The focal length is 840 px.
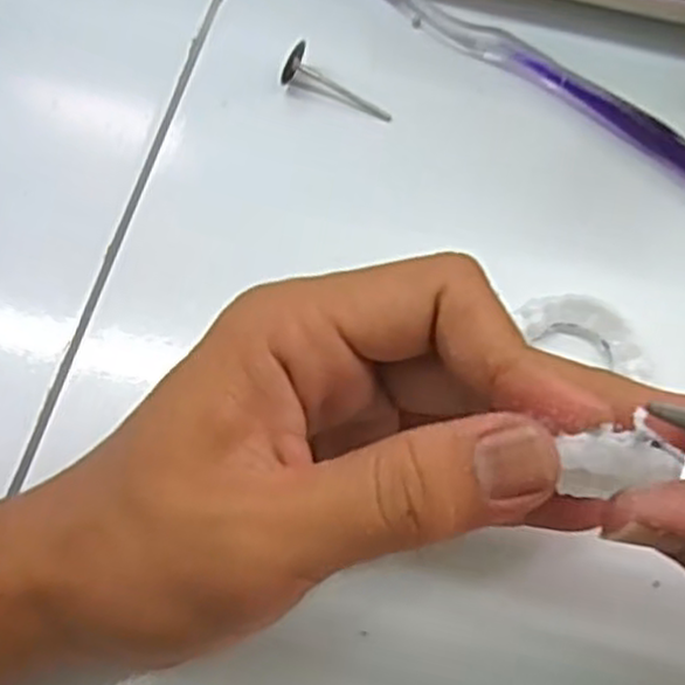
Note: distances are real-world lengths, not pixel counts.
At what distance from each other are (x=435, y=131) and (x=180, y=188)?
0.324 ft

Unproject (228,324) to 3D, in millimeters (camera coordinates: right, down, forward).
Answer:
(-27, -4, 200)

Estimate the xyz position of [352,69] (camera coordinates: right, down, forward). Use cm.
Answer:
(0.4, -10.7, 32.7)

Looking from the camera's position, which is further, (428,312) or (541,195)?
(541,195)

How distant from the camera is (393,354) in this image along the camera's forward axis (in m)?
0.19

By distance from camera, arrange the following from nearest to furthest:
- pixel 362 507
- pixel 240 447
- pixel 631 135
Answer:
pixel 362 507
pixel 240 447
pixel 631 135

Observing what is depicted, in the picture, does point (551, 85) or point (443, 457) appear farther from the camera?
point (551, 85)

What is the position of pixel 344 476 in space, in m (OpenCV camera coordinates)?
(0.000, 0.028, 0.174)

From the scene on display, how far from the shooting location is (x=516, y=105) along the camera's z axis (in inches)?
12.48

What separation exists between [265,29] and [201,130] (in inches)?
2.14

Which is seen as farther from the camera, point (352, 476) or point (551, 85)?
point (551, 85)

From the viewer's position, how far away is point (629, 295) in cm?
31.6

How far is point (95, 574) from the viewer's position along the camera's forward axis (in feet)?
0.60

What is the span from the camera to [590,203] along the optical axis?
0.31 meters

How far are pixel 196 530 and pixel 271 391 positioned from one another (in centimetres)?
3.6

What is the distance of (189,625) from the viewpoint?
0.18 meters

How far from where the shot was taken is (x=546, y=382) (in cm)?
18.2

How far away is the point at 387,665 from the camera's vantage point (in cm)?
24.4

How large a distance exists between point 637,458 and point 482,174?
0.17 m

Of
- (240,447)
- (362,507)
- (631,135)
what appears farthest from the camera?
(631,135)

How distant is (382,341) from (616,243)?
158mm

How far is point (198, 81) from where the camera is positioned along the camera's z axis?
33.1cm
